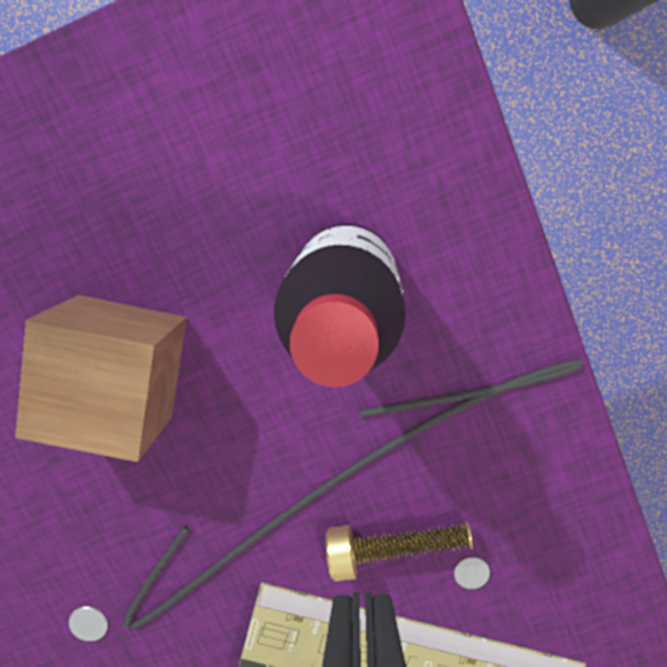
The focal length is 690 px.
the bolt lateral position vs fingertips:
Right 0.8 inches.
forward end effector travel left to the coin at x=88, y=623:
9.8 inches.
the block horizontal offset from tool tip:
Left 4.9 inches.
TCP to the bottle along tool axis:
4.1 inches.
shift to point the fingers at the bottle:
Left 0.3 inches / up 1.3 inches.
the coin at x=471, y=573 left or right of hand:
Right.
